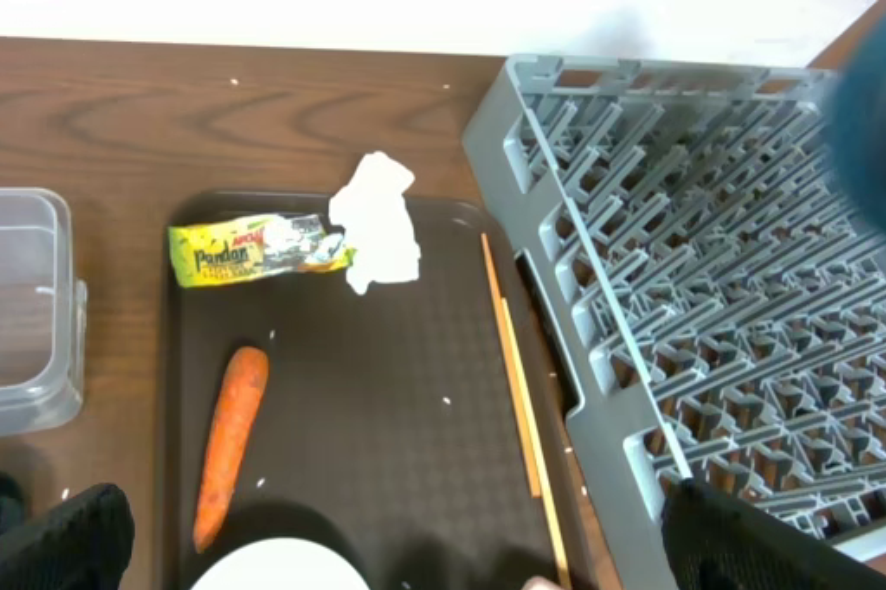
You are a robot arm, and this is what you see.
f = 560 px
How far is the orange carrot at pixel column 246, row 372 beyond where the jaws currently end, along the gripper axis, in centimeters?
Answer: 26.1 centimeters
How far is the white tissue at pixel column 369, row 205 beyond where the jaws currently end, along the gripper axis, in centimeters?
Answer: 41.0 centimeters
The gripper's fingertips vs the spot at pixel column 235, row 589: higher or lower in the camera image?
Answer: Higher
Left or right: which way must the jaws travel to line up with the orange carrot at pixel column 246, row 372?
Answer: Left
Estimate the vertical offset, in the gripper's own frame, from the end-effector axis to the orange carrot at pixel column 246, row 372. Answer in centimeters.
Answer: 13.7 centimeters down
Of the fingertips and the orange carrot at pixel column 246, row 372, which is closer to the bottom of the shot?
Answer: The fingertips
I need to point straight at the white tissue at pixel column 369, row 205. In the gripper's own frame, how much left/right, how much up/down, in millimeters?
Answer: 26 millimeters left / 59 millimeters down
